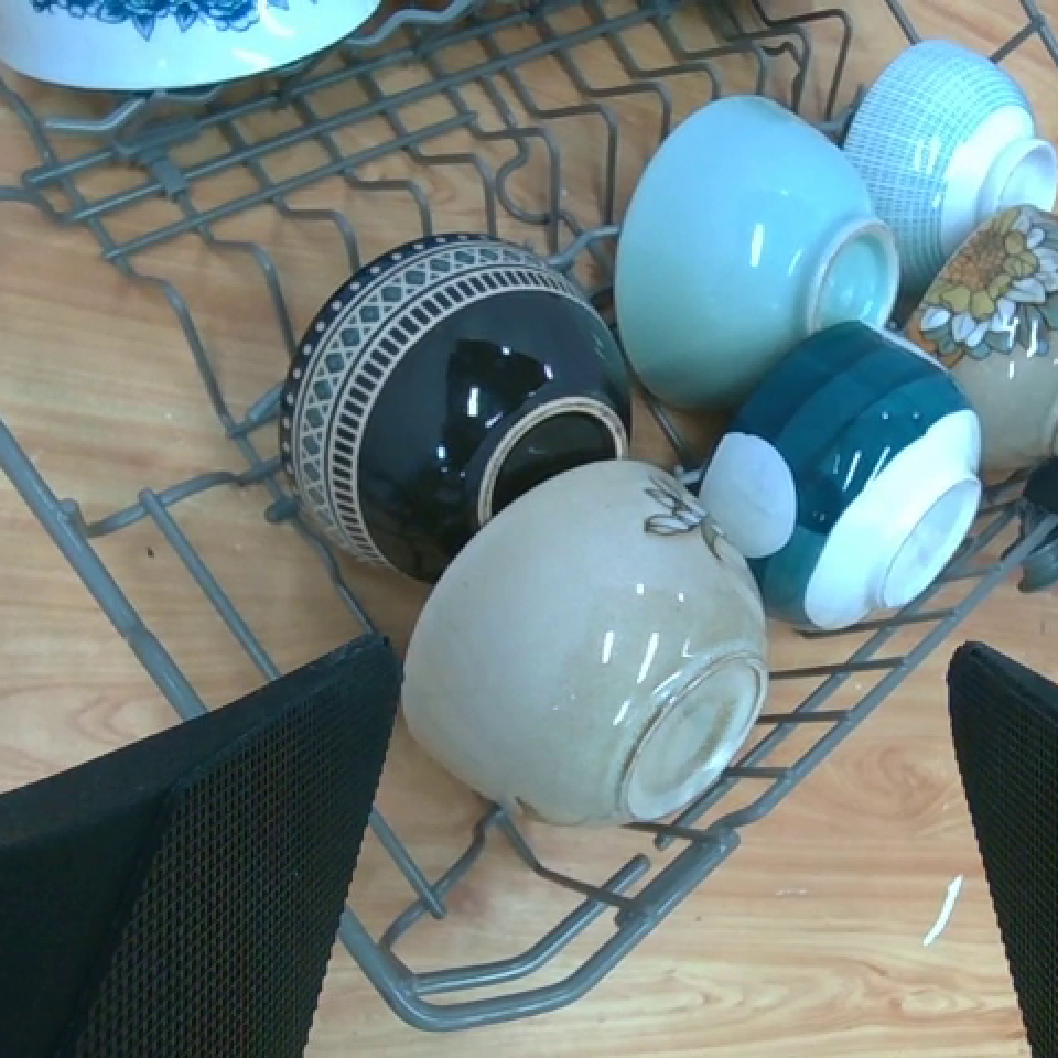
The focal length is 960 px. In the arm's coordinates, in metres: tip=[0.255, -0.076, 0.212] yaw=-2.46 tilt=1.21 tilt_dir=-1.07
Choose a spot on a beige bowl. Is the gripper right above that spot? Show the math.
Beige bowl: pixel (587, 677)
Going straight down, the gripper lands at: (473, 724)
Gap right in the image: about 0.023 m
Gap up in the image: about 0.011 m
Image right, in the arm's axes = (cos(yaw), sin(yaw)) = (cos(-2.46), sin(-2.46)) = (-0.777, -0.630)
Image up, in the arm's axes = (-sin(yaw), cos(yaw)) = (0.630, -0.777)
Move = gap right * image right + gap up * image up = 0.023 * (-0.777, -0.630) + 0.011 * (0.630, -0.777) = (-0.011, -0.023) m
New position = tip + move = (0.255, -0.076) + (-0.011, -0.023) = (0.244, -0.099) m
Length of the move = sqrt((-0.011)^2 + (-0.023)^2) = 0.025 m
Lined up (within 0.02 m)? 0.025 >= 0.02, so no
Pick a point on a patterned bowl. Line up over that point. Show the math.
Patterned bowl: pixel (457, 386)
Going straight down, the gripper lands at: (473, 724)
Gap right in the image: about -0.017 m
Gap up in the image: about 0.086 m
Image right, in the arm's axes = (cos(yaw), sin(yaw)) = (cos(-2.46), sin(-2.46)) = (-0.777, -0.630)
Image up, in the arm's axes = (-sin(yaw), cos(yaw)) = (0.630, -0.777)
Move = gap right * image right + gap up * image up = -0.017 * (-0.777, -0.630) + 0.086 * (0.630, -0.777) = (0.067, -0.056) m
New position = tip + move = (0.255, -0.076) + (0.067, -0.056) = (0.322, -0.132) m
Length of the move = sqrt(0.067^2 + (-0.056)^2) = 0.087 m
Lined up to begin with (within 0.02 m)? 0.087 >= 0.02, so no
